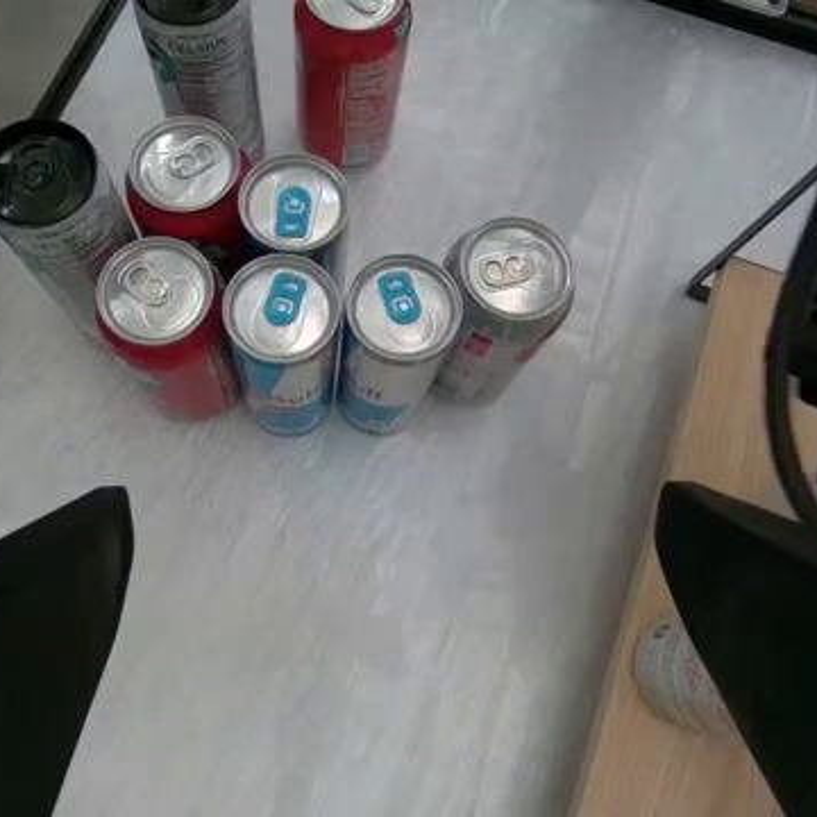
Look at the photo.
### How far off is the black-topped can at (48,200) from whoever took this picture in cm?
The black-topped can at (48,200) has a depth from the camera of 31.2 cm.

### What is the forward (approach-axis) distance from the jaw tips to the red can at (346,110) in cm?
Projected onto the approach axis, the distance from the fingertips to the red can at (346,110) comes to 36.4 cm.

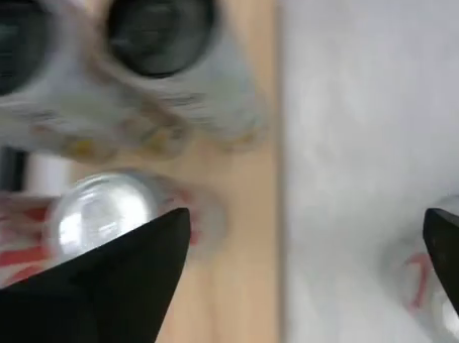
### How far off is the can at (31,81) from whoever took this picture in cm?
The can at (31,81) has a depth from the camera of 14.4 cm.

